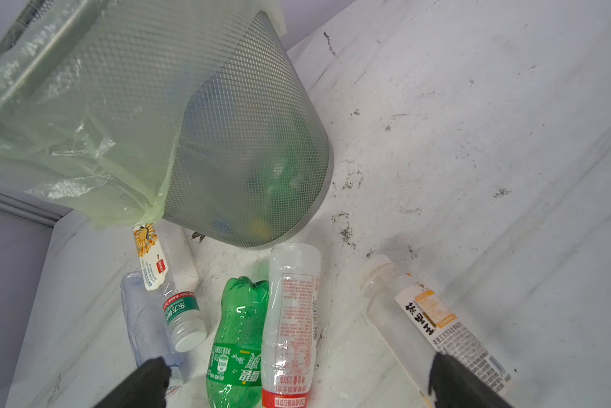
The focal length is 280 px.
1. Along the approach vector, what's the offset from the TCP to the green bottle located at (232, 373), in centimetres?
Still 11.9cm.
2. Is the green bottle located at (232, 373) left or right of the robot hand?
From what I can see, left.
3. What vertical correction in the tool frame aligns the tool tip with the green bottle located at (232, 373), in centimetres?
Go 17.0cm down.
